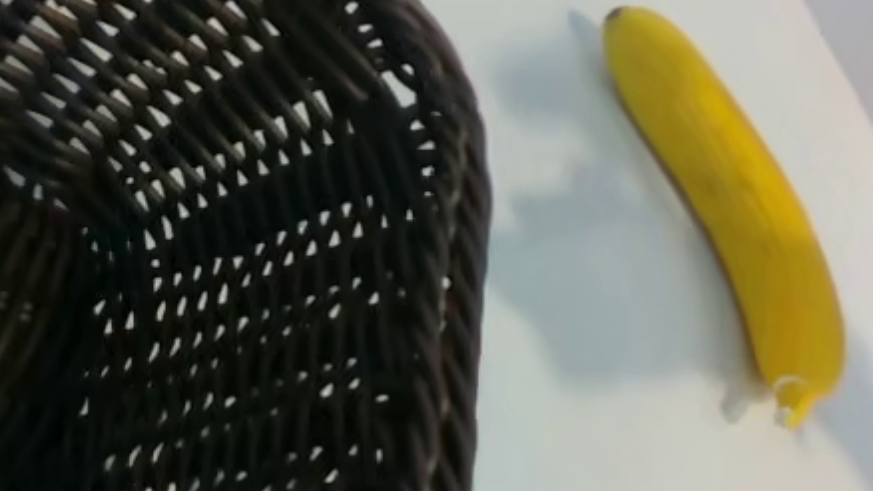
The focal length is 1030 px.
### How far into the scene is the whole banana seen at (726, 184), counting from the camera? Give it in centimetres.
Approximately 43 centimetres.

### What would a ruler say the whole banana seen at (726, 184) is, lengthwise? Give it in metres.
Probably 0.18 metres.

